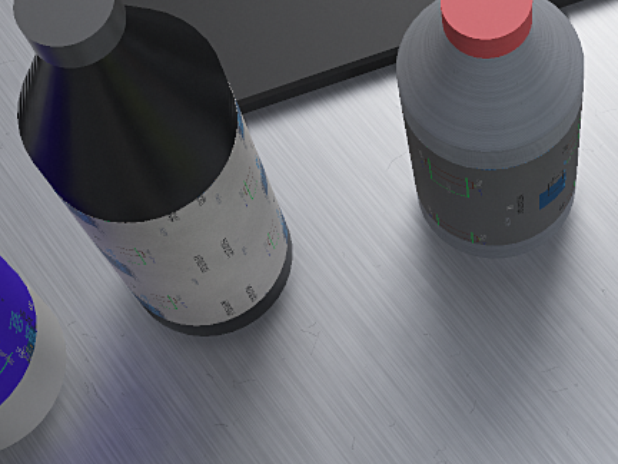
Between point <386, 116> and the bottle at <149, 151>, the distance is 7.6 in.
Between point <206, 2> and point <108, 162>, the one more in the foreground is point <108, 162>.
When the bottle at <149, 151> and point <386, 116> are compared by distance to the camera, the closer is the bottle at <149, 151>.
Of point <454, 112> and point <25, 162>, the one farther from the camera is point <25, 162>.
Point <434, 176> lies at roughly 21.5 in from the camera.
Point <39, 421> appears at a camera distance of 23.7 in.
